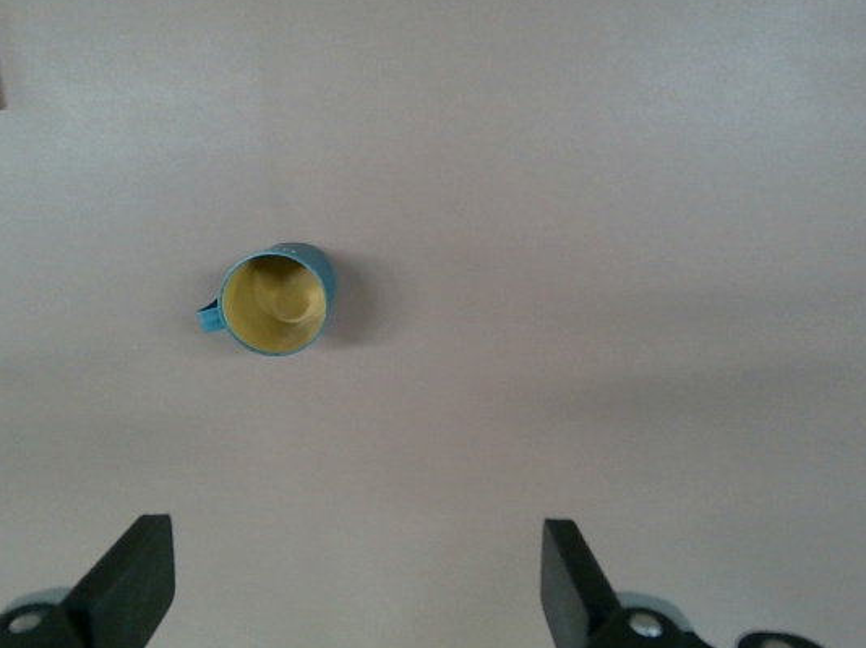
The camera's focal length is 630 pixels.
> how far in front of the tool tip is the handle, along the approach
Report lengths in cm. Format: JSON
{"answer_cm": 33.5}
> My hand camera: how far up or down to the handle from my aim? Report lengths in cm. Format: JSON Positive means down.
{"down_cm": -0.7}
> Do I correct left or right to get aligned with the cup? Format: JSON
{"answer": "left"}
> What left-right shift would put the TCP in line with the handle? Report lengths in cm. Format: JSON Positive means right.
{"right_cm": -14.1}
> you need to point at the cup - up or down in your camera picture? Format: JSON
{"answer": "up"}
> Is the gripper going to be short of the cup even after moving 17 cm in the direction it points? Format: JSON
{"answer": true}
